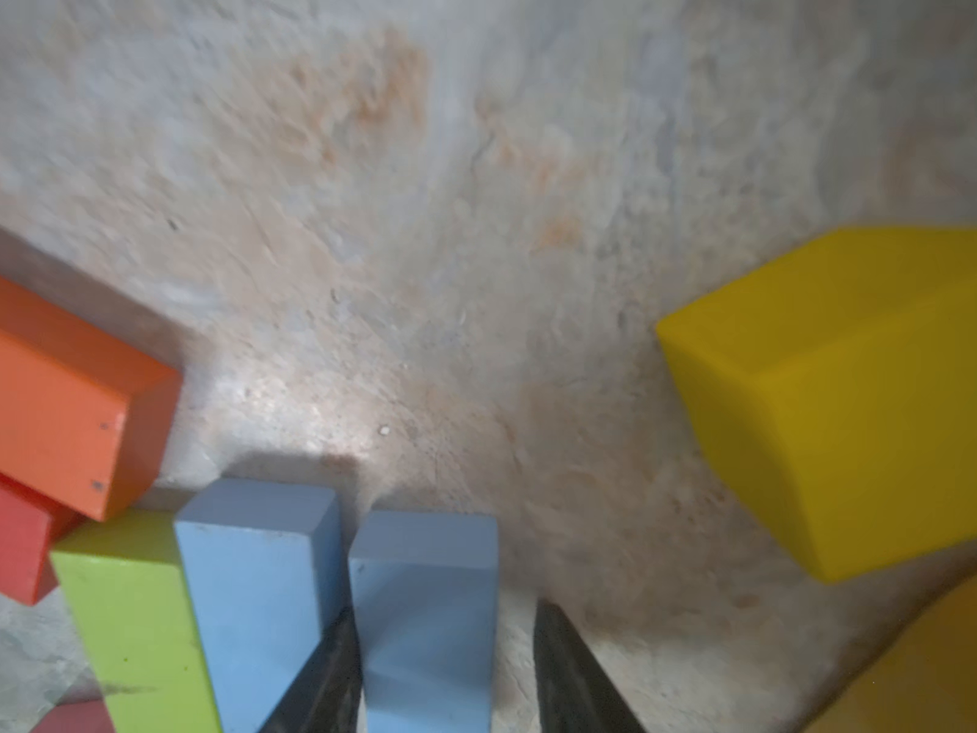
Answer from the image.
If you slide a sheet of paper down over the printed photo from its top edge, which of the yellow block at (863, 394) or the green block at (134, 622) gets hidden first? -> The yellow block.
If the aim is to nudge the yellow block at (863, 394) so it ends up nearer the green block at (134, 622), should the gripper contact the yellow block at (863, 394) on its left or right side from the camera's perspective? -> Right.
Suppose the green block at (134, 622) is centered in the frame; which way should the camera turn to center the yellow block at (863, 394) instead, left or right? -> Right.
Does the green block at (134, 622) fall short of being as far from the camera as the yellow block at (863, 394)? -> No.
A horizontal line sweeps down the photo from the top edge. Which of the yellow block at (863, 394) or the green block at (134, 622) does it touch first? -> The yellow block.
